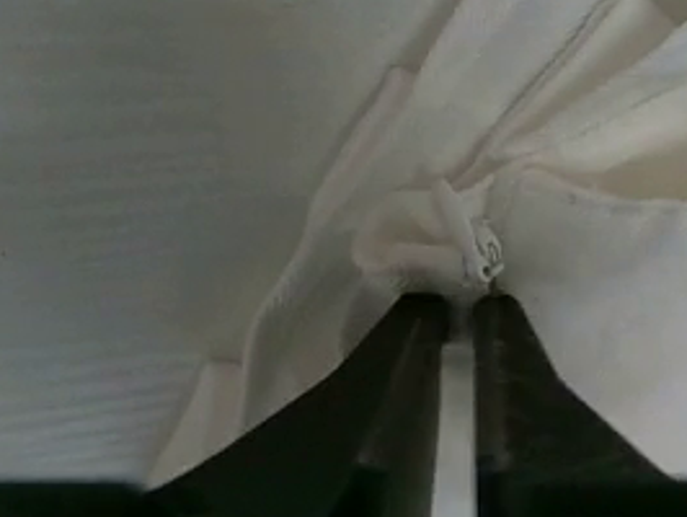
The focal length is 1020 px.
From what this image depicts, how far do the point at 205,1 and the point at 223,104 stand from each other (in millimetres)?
14

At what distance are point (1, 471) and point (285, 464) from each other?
0.083 metres

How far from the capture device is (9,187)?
4.88 inches

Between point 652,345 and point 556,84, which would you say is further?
point 652,345

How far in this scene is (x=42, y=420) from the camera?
5.98 inches

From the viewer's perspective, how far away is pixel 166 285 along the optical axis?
0.139 meters

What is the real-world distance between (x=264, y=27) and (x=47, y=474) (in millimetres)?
81

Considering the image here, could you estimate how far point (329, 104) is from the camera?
0.124m

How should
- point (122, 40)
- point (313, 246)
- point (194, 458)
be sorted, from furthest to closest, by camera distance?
point (194, 458) > point (313, 246) > point (122, 40)

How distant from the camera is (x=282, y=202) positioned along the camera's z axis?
0.132 m

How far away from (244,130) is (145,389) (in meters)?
0.046

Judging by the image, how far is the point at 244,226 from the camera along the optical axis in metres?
0.134

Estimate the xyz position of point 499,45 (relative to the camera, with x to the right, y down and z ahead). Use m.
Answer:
(0.019, -0.026, 0.123)

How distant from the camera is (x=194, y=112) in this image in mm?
121

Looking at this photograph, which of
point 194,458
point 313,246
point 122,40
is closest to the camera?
point 122,40

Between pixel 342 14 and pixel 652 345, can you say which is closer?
pixel 342 14

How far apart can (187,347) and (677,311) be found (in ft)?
0.256

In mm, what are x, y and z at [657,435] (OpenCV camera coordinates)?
(58, 33, 182)

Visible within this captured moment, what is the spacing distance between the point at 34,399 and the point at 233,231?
39mm

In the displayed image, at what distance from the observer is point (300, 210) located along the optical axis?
0.134m

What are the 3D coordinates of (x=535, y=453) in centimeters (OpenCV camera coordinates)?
(1.7, 1.7, 8.7)

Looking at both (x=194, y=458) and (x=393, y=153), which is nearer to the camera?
(x=393, y=153)

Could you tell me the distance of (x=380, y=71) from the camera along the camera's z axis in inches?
4.79
